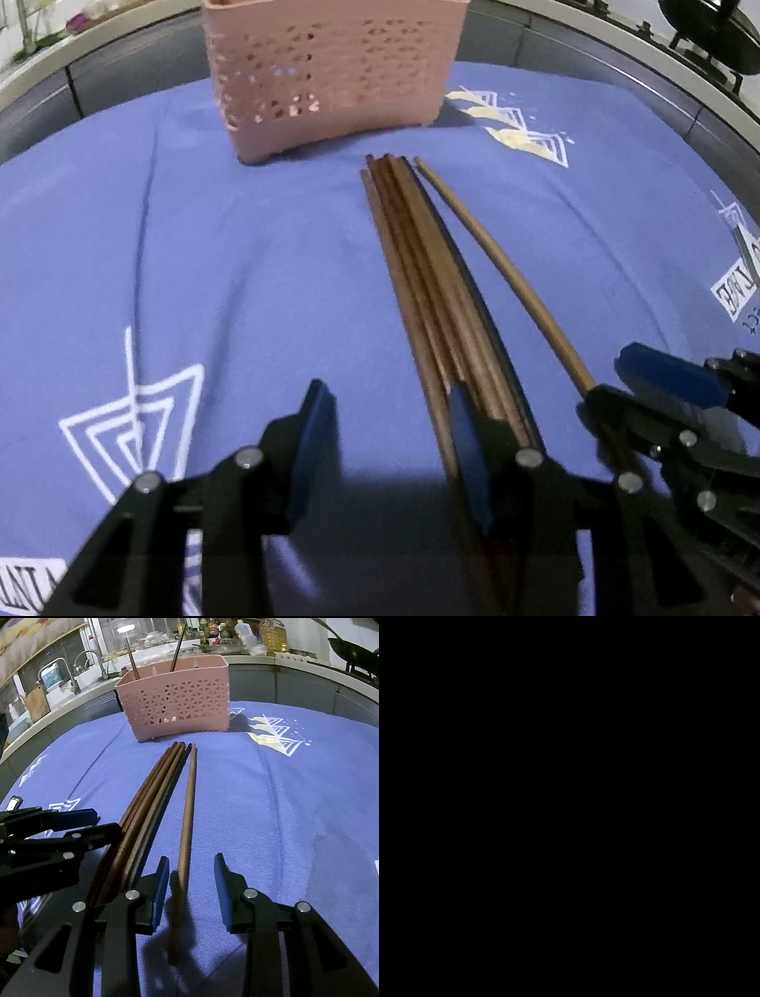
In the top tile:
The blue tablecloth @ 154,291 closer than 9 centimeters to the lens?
no
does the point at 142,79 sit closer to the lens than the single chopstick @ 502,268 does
no
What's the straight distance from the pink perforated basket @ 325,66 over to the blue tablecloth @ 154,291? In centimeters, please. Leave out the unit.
15.1
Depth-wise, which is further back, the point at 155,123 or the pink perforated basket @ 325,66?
point at 155,123
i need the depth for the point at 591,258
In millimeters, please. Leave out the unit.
178
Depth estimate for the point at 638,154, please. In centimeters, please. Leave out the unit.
27.6
